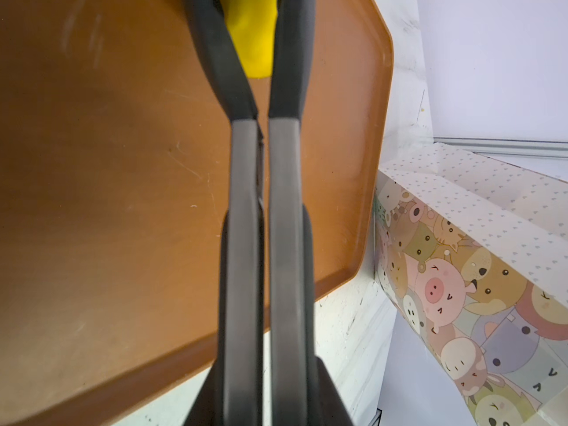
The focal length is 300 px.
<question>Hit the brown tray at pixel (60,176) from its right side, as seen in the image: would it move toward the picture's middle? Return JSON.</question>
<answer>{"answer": "no"}</answer>
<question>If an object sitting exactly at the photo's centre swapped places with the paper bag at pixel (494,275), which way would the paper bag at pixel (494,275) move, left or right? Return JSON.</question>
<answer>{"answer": "left"}</answer>
